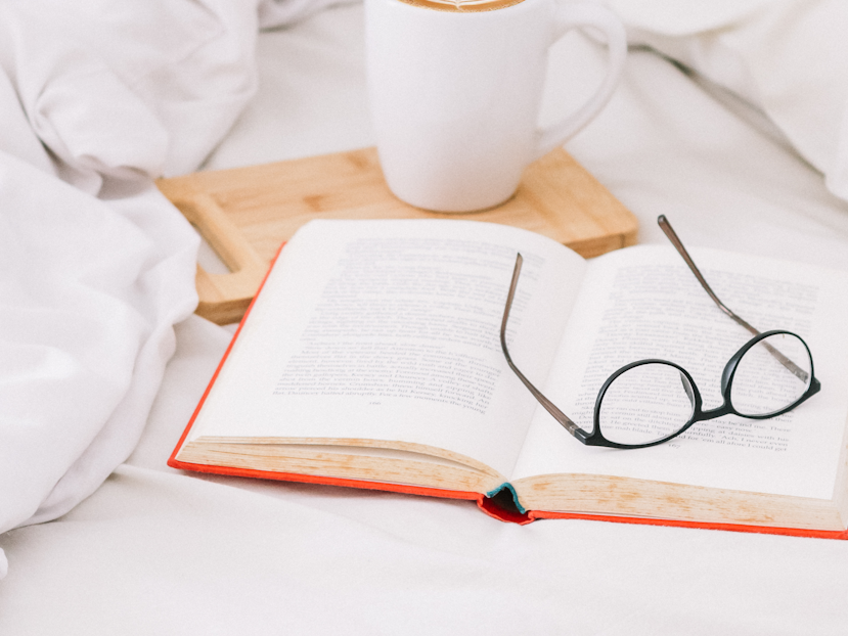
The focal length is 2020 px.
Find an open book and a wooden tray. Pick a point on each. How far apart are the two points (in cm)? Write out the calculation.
Open book: pixel (475, 427), depth ≈ 79.1 cm
Wooden tray: pixel (362, 192), depth ≈ 98.4 cm
Gap across the image ≈ 10.5 cm
Depth gap = 98.4 - 79.1 = 19.3 cm
Distance = √(gap across the image² + depth gap²) = √(10.5² + 19.3²) = 22.0 cm
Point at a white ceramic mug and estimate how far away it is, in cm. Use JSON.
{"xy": [470, 84], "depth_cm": 92.6}
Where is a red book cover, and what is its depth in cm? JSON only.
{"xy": [506, 491], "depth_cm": 79.1}
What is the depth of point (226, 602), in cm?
73.7
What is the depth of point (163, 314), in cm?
86.7
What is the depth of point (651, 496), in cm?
76.8
